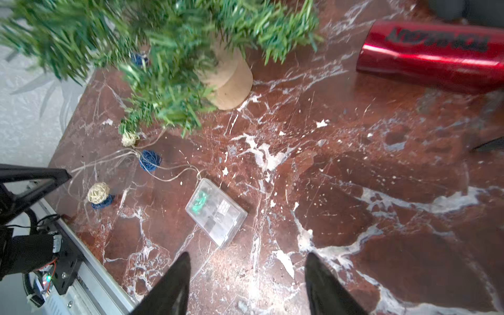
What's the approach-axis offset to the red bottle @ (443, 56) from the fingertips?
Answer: Roughly 11cm.
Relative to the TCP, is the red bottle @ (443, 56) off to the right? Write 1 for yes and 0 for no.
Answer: 1
